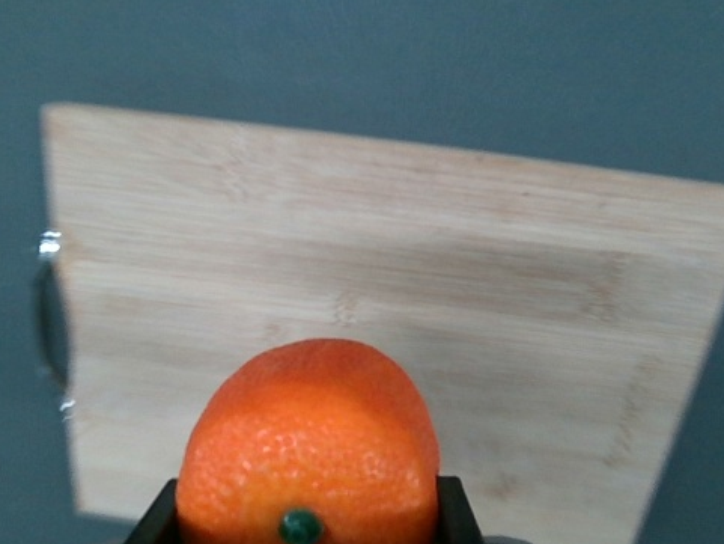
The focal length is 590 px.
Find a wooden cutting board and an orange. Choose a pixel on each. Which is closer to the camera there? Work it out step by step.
Wooden cutting board: at (547, 297), depth ≈ 28.4 cm
Orange: at (309, 504), depth ≈ 12.5 cm
Comparison: 12.5 < 28.4
Closer: orange
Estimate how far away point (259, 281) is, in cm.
29.4
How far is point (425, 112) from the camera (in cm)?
26.9
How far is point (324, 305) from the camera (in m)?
0.295
